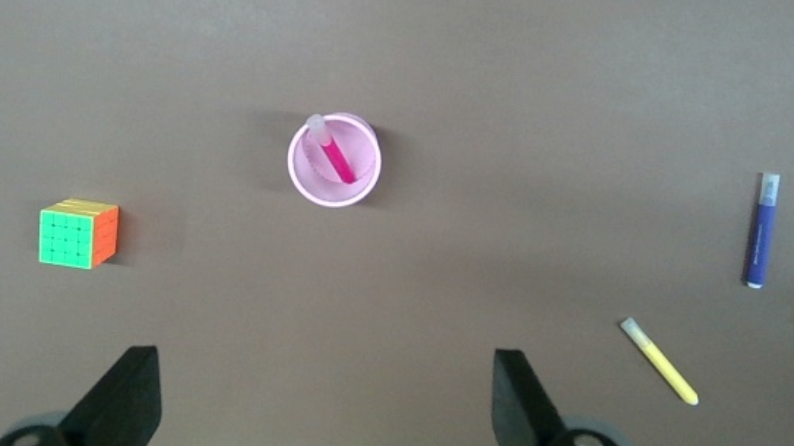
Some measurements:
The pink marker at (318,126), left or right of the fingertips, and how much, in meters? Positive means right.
-0.032
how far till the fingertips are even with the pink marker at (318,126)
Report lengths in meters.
0.377
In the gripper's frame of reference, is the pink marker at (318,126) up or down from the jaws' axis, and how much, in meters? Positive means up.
0.070
